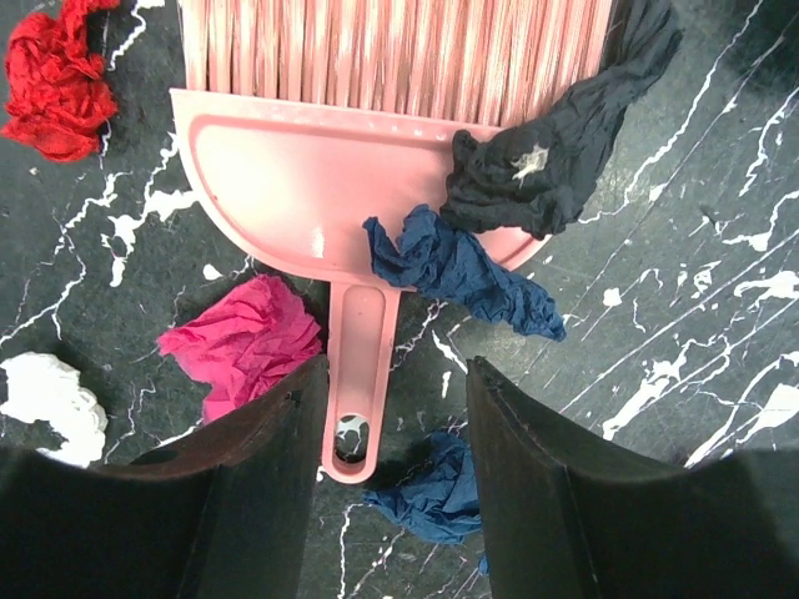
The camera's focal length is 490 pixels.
**Question:** The magenta wad located at x=250, y=343 never gets reached by a sideways scan starting at the image centre if the scan goes which way, right or left?
a) right b) left
**Answer:** a

**Question:** Suppose the robot spins its wrist half a turn around the camera's viewing axis. Would the magenta wad located at x=250, y=343 then appear left or right of the red wad located at x=50, y=81?
a) right b) left
**Answer:** b

**Question:** Which should a helper touch first if told to work through the objects from right to left in this photo, the black paper wad located at x=574, y=125 or the short handle located at x=363, y=337?
a) the short handle b) the black paper wad
**Answer:** b

**Question:** If paint floods the photo upward from the bottom, does the dark blue wad located at x=456, y=268 stay clear of it longer than the red wad located at x=50, y=81?
a) no b) yes
**Answer:** a

**Question:** Which of the dark blue wad located at x=456, y=268 or the red wad located at x=50, y=81 would a right-to-left scan of the image pass over second?
a) the red wad b) the dark blue wad
**Answer:** a

**Question:** If you covered the half of the photo that doesn't show the black paper wad located at x=574, y=125, which half would stay visible, right or left?
a) right b) left
**Answer:** a

